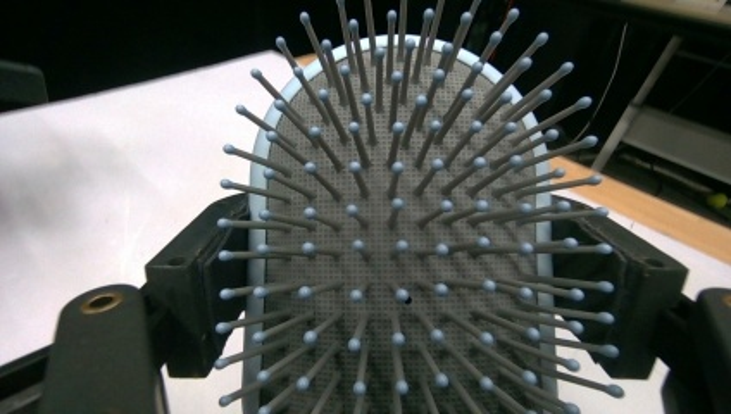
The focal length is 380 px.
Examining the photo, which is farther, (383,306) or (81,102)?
(81,102)

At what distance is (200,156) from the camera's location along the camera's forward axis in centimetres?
35.0

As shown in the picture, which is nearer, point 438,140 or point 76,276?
point 438,140

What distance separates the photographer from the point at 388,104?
3.59 inches

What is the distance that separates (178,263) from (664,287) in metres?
0.086

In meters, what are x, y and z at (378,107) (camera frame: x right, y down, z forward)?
(0.003, -0.024, 0.090)

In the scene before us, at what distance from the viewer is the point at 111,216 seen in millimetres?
282

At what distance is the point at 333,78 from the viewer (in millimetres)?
90

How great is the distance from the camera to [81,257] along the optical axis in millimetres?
250

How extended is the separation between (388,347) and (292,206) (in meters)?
0.038

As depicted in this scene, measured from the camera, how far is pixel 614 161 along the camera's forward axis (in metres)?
1.739

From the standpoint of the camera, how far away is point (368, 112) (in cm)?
8.1

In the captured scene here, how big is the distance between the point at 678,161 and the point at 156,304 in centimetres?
176.1

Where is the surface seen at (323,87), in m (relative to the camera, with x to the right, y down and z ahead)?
(-0.011, -0.031, 0.096)

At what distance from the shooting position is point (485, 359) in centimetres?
8.0

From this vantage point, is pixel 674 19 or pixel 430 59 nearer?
pixel 430 59

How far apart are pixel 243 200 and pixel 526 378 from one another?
0.231ft
